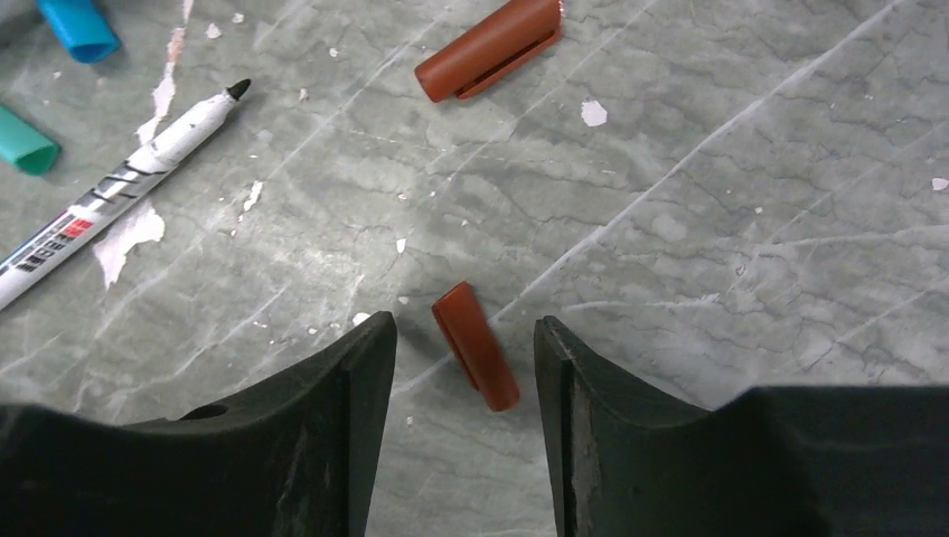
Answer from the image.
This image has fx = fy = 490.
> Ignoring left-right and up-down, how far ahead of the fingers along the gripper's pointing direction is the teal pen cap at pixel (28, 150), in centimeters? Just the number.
3.7
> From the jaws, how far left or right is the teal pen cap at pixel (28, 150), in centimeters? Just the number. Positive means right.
-13.1
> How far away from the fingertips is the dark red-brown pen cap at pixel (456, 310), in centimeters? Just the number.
0.7
